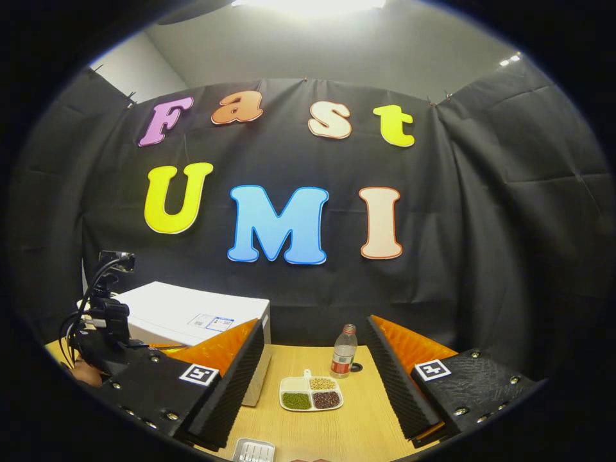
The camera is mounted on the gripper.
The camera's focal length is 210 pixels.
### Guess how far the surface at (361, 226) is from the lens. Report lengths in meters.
0.70 m.

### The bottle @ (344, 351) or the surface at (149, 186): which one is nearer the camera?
The bottle @ (344, 351).

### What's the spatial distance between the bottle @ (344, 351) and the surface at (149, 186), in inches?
38 in.

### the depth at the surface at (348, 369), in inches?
17 in.

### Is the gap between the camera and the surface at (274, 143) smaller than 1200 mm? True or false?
True.

